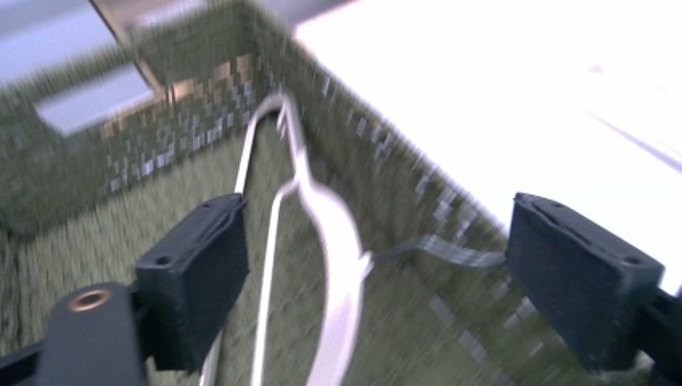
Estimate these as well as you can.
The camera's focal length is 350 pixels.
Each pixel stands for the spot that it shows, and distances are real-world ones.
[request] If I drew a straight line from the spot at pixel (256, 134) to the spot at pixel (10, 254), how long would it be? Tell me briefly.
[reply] Around 8.5 in.
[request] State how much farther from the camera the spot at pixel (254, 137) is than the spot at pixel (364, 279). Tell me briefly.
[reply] Around 3.6 in deeper.
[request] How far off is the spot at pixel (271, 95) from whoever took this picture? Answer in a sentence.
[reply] I'd estimate 13.0 in.
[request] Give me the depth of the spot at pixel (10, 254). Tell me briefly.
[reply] 10.7 in, roughly.
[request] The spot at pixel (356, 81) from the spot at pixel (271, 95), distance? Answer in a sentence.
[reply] That's roughly 3.9 in.
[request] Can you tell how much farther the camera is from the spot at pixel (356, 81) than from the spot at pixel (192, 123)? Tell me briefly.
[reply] About 2.6 in.
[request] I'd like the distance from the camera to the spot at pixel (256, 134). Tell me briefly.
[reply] Estimated at 13.3 in.
